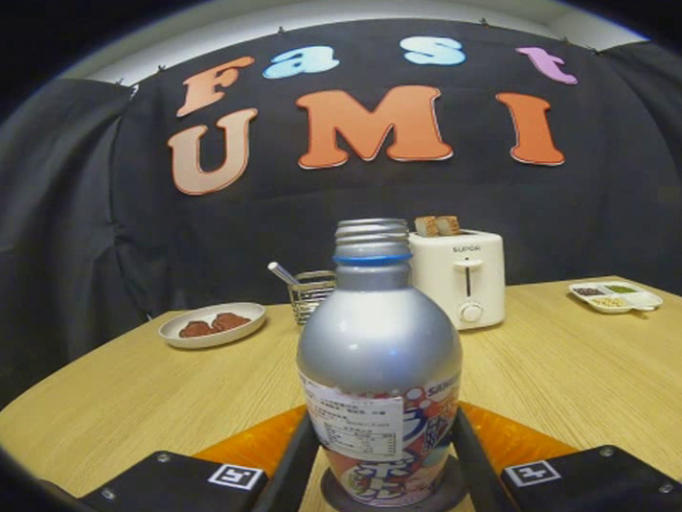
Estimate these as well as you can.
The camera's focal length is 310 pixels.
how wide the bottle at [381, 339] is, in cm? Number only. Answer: 5.7
